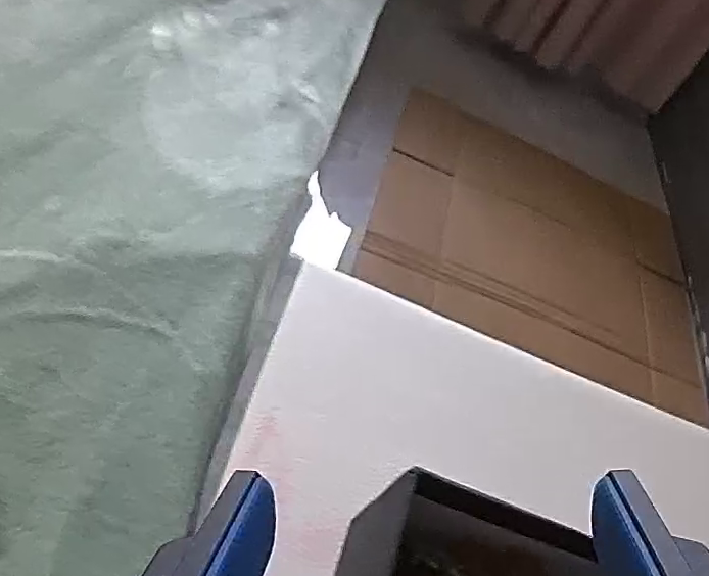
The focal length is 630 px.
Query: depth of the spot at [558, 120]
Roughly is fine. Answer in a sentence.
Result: The distance from the camera to the spot at [558, 120] is 142 cm.
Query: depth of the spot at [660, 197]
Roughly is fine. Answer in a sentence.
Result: The distance from the camera to the spot at [660, 197] is 139 cm.
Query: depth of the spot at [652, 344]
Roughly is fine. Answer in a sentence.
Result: The distance from the camera to the spot at [652, 344] is 104 cm.
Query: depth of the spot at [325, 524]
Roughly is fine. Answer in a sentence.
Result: The distance from the camera to the spot at [325, 524] is 22 cm.
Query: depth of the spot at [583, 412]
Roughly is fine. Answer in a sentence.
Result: The distance from the camera to the spot at [583, 412] is 30 cm.
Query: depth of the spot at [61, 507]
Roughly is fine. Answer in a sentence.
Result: The distance from the camera to the spot at [61, 507] is 19 cm.
